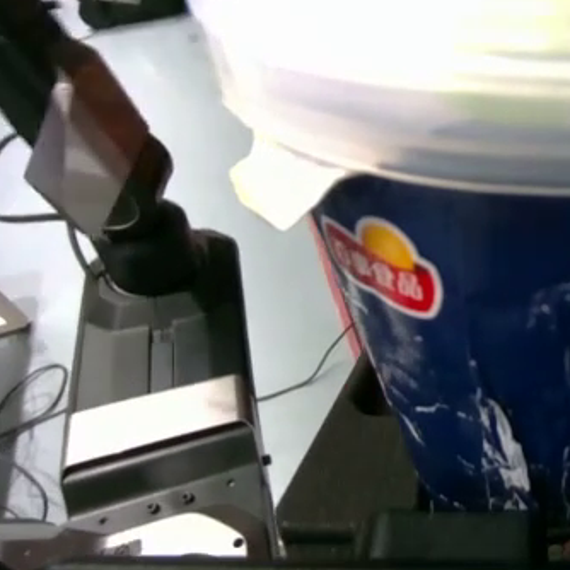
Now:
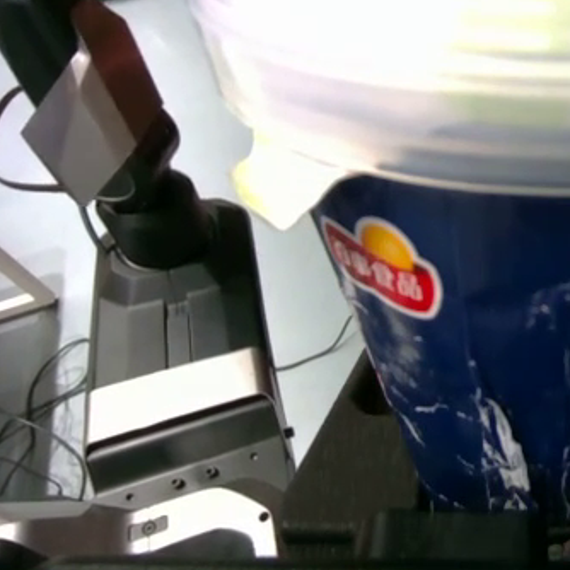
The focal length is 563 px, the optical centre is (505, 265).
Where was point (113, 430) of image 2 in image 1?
[91, 454]
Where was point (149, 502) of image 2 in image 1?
[123, 526]
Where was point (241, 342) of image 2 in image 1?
[223, 369]
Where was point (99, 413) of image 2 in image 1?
[78, 436]
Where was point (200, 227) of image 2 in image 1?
[190, 256]
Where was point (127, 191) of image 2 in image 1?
[129, 219]
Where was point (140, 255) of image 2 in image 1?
[128, 280]
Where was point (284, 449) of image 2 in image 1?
[260, 477]
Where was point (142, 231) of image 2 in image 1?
[132, 258]
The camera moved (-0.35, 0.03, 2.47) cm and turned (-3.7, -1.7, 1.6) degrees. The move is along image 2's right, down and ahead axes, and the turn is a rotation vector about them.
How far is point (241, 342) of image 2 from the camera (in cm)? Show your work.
Same point in image 1: (223, 369)
Lens distortion: small
With the camera's turn undone = (223, 369) rotated by (3.7, 1.7, -1.6) degrees = (249, 338)
Parallax in x = 249 - 241 = 8 px, too small to triangulate
Estimated depth ≈ 50.5 cm
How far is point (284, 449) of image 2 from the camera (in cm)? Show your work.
Same point in image 1: (260, 477)
Lens distortion: small
With the camera's turn undone = (260, 477) rotated by (3.7, 1.7, -1.6) degrees = (290, 440)
Parallax in y = 440 - 449 = -9 px, too small to triangulate
Estimated depth ≈ 46.6 cm
